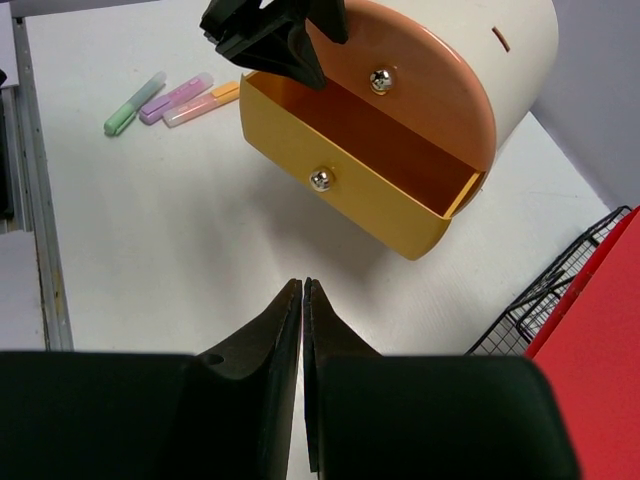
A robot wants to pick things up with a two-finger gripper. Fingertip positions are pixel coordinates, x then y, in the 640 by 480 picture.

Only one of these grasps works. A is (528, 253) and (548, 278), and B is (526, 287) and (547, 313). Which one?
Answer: B

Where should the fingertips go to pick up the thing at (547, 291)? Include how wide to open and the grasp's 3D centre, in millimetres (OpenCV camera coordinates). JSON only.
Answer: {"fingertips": [[526, 288], [552, 313]], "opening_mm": 34, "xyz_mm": [225, 57, 400]}

